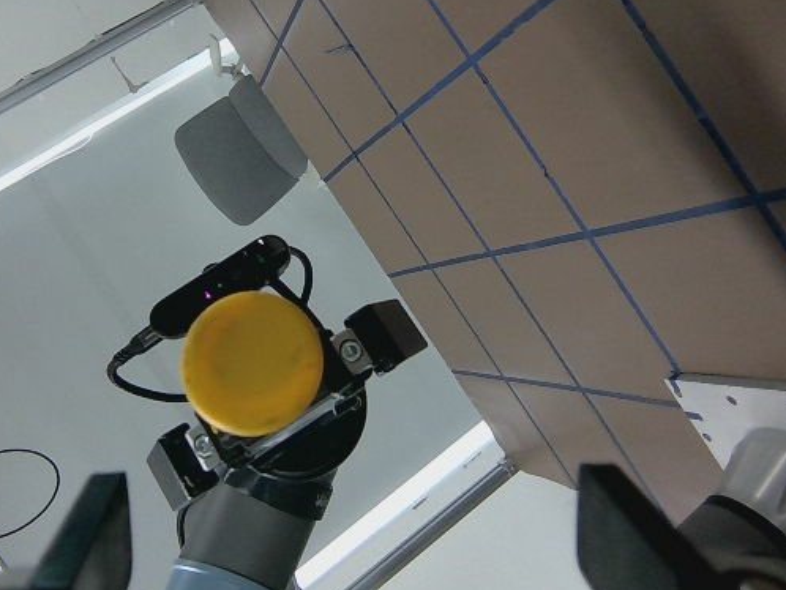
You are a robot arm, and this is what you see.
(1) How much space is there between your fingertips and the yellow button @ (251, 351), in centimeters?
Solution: ~7.6 cm.
